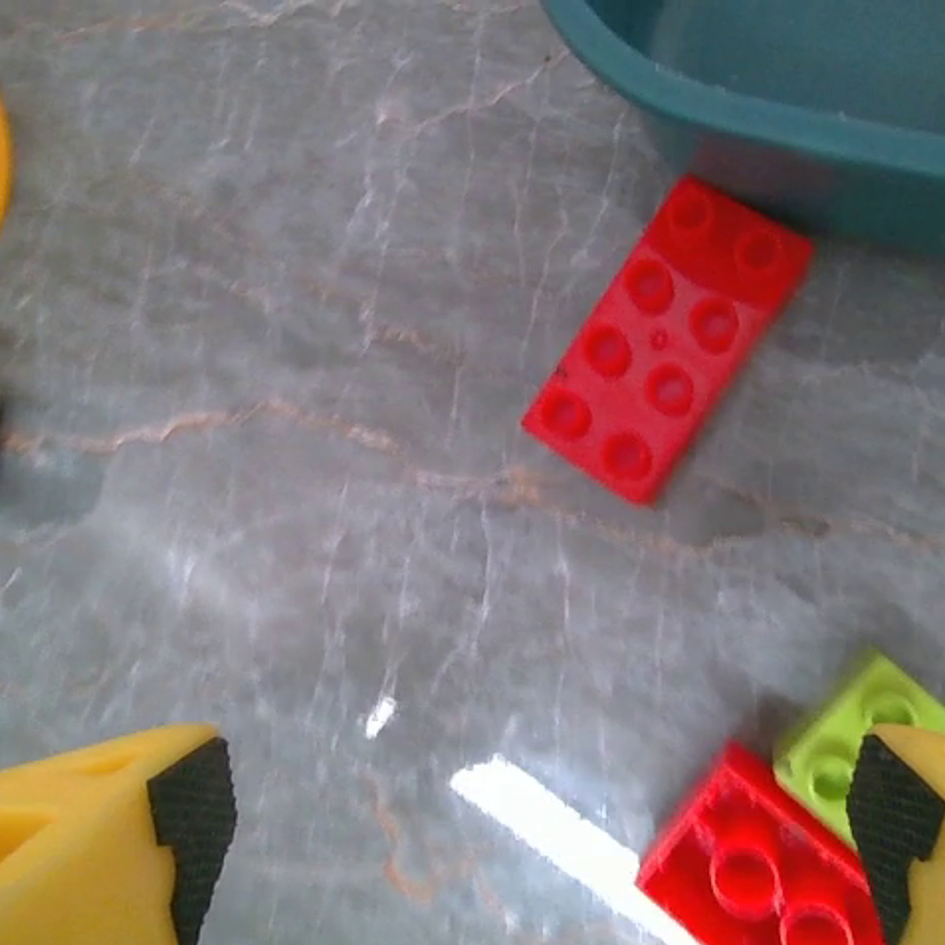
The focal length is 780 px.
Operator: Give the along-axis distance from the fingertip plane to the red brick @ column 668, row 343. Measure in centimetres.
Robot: 8.6
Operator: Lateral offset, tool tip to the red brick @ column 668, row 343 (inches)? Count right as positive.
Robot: 1.1
